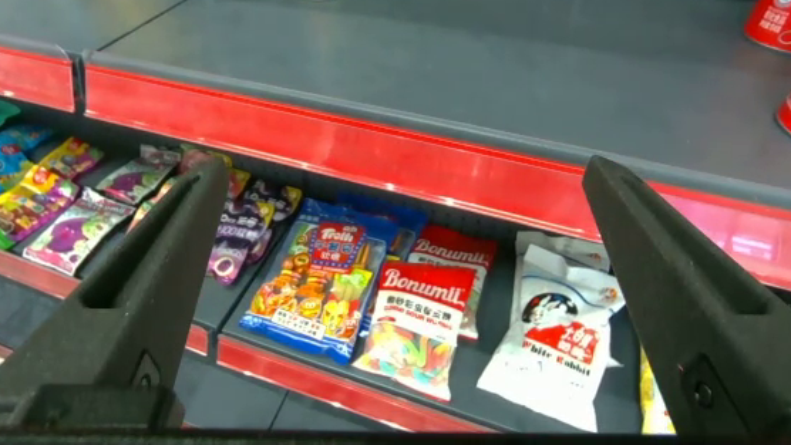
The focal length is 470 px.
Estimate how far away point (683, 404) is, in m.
0.083
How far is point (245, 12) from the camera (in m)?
0.414
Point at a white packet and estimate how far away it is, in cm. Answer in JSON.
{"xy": [544, 371], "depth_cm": 56.0}
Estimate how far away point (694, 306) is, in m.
0.079
